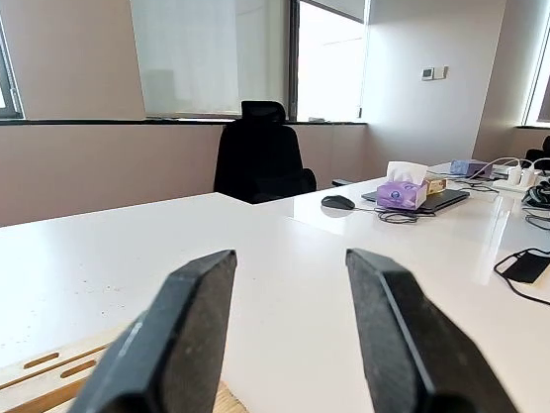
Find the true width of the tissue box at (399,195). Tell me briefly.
From the image, the width of the tissue box at (399,195) is estimated at 7.6 centimetres.
